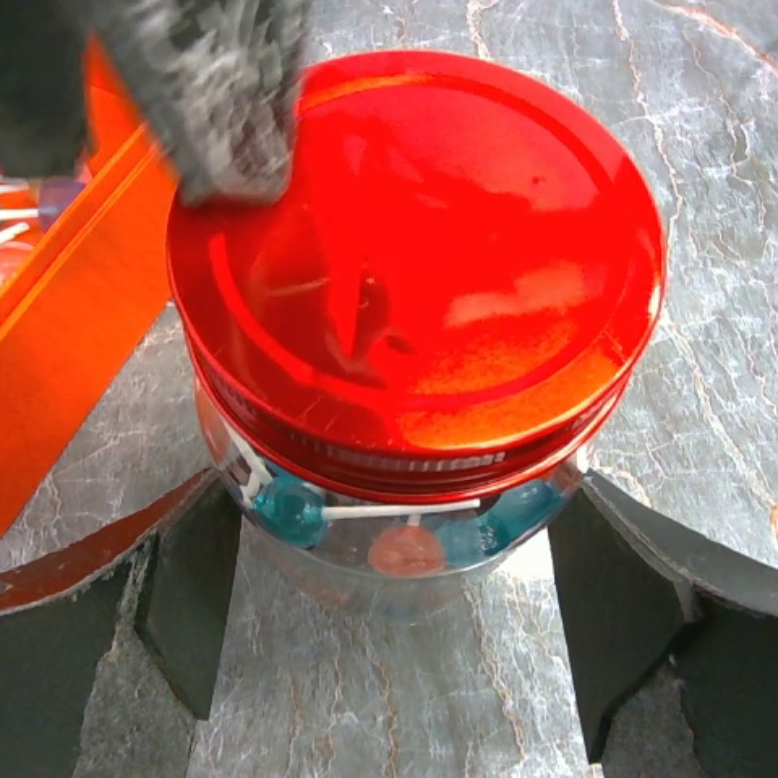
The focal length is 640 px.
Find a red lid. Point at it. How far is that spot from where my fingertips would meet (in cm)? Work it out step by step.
Where the fingertips would meet: at (398, 471), depth ≈ 14.9 cm
Red lid: at (418, 328), depth ≈ 7.2 cm
Ahead = object depth - fingertip depth = 7.2 - 14.9 = -7.7 cm
Right of the fingertips ≈ 0.3 cm
Down from the fingertips ≈ -2.6 cm
Distance = √(ahead² + right² + down²) = √((-7.7)² + 0.3² + (-2.6)²) = 8.1 cm
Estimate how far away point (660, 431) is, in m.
0.21
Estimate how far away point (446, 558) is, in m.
0.10
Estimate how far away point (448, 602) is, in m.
0.18
